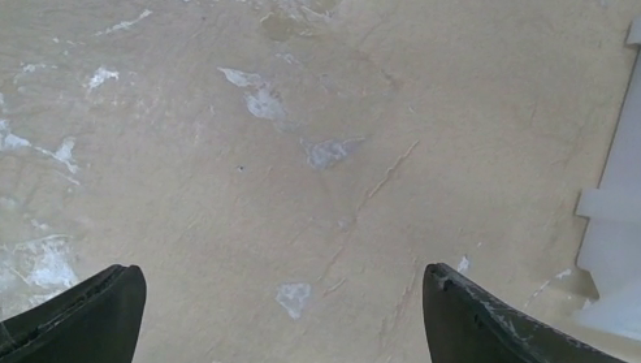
Of the point at column 20, row 333 and the point at column 300, row 119, the lower depth value goes to the point at column 20, row 333.
The range from the camera to the point at column 589, row 322 is 25 cm.
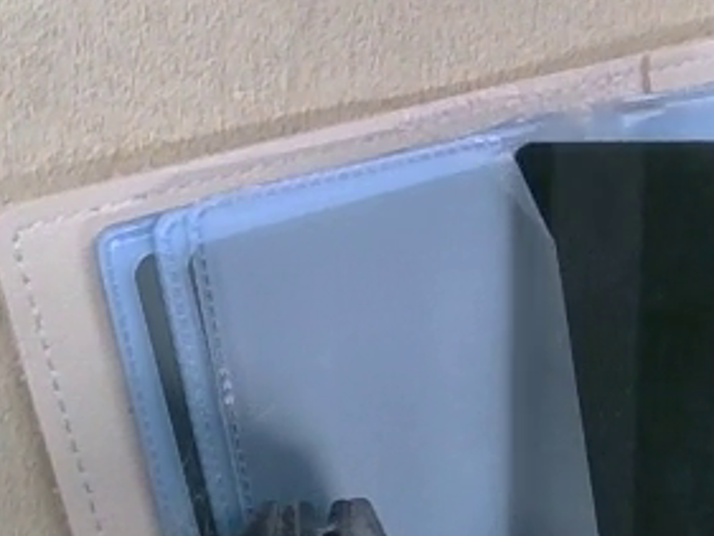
The range from the camera to the point at column 268, row 412 is 15 cm.
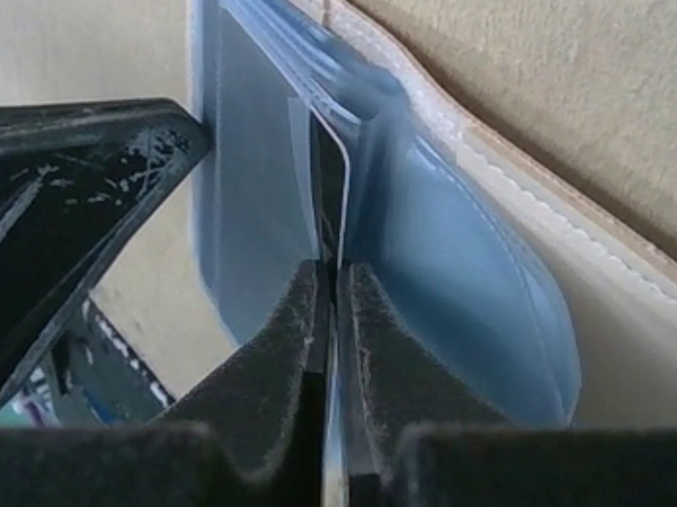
The range from the camera to the point at column 289, row 213 is 18 cm.
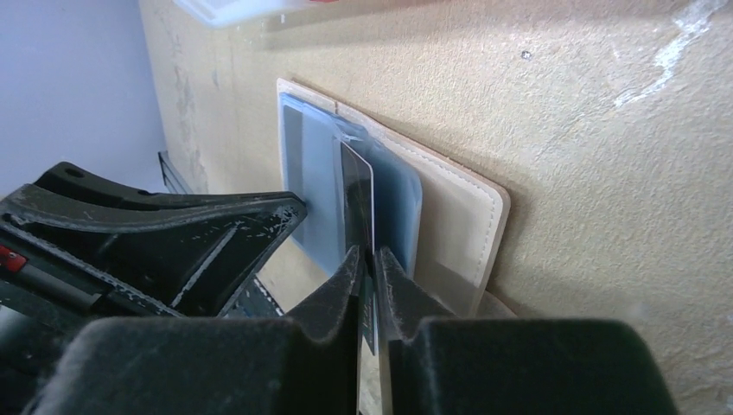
The range from the camera to the point at column 252, row 105 is 27 cm.
